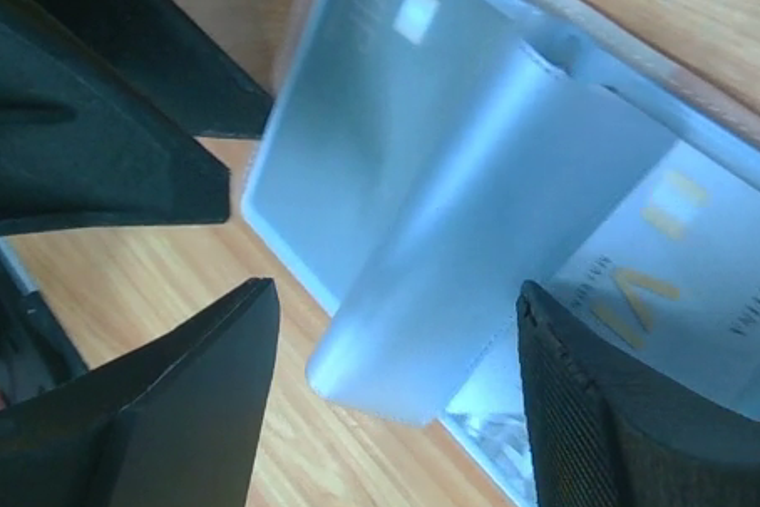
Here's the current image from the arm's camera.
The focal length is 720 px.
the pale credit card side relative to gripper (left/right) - Right
